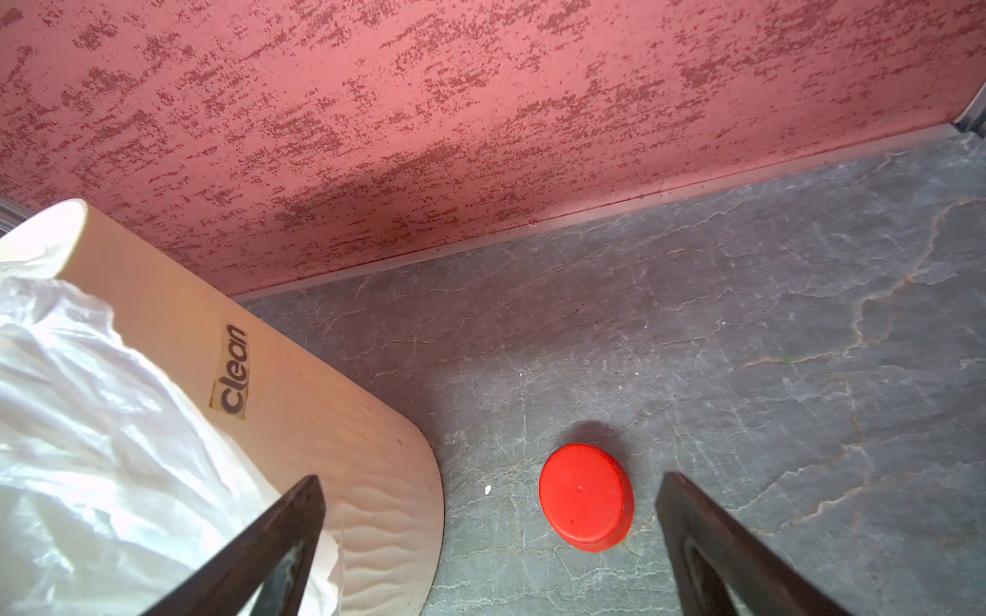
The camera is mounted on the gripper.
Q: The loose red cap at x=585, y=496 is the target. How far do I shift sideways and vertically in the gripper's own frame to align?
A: right: 72 mm / down: 149 mm
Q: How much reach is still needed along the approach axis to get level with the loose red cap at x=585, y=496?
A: approximately 108 mm
